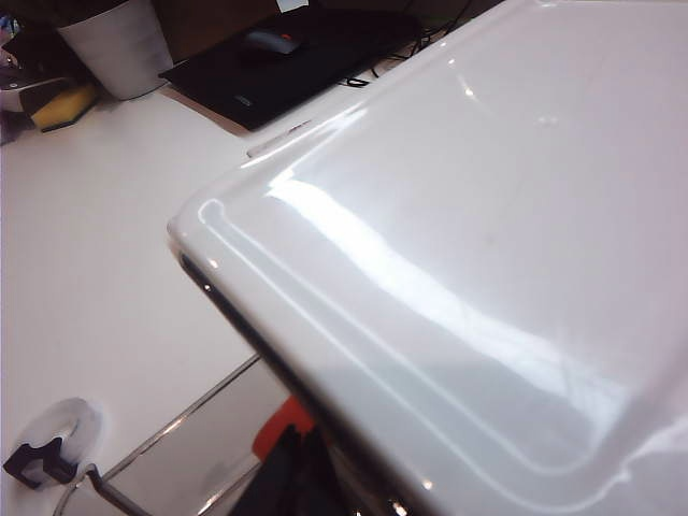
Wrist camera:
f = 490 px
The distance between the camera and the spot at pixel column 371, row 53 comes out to 62 centimeters.
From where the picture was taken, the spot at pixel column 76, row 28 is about 77 centimeters away.
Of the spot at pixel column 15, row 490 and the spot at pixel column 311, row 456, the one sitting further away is the spot at pixel column 15, row 490.
